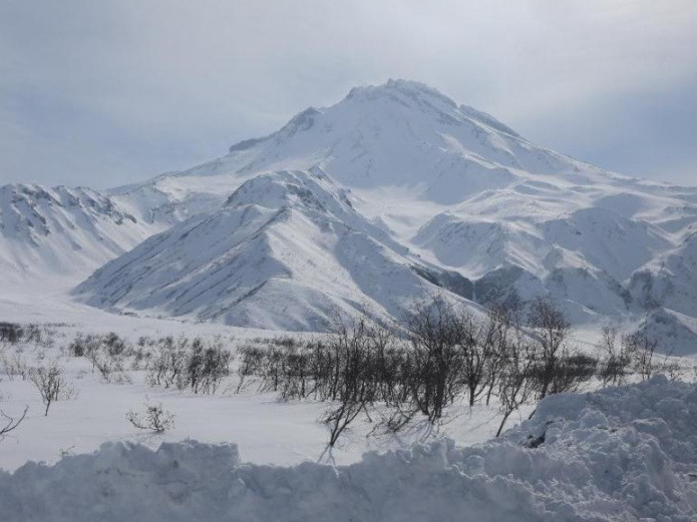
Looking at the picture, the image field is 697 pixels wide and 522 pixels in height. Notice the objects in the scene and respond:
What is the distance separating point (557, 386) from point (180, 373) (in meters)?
15.1

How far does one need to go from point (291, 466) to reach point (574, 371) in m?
18.9

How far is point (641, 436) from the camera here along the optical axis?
9.27 meters

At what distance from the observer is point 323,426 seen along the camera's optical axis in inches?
461

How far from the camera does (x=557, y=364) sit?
21.5 metres

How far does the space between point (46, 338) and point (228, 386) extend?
41.3 metres

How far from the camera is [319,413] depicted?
45.2 ft

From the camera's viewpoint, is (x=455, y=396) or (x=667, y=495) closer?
(x=667, y=495)

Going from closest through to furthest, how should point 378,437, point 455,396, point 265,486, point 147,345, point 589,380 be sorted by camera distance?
1. point 265,486
2. point 378,437
3. point 455,396
4. point 589,380
5. point 147,345

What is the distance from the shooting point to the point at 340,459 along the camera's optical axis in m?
9.15

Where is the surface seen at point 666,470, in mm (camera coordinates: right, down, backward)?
(4760, 3141, -8277)

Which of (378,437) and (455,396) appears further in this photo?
(455,396)

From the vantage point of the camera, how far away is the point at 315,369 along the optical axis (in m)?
21.8

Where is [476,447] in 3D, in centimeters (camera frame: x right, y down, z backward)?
(199, 289, -859)

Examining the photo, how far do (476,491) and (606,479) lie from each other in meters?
2.33

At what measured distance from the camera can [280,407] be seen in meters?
15.0

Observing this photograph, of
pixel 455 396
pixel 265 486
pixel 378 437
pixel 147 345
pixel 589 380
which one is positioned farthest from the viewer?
pixel 147 345

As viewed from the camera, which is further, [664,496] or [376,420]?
[376,420]

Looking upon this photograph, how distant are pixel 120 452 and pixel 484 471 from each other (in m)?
4.94

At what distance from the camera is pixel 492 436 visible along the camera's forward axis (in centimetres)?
1222

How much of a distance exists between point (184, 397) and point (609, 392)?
12.1 metres

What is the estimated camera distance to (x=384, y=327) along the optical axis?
16.9 m

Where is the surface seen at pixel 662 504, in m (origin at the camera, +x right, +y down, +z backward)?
(4.30, 3.34, -7.58)
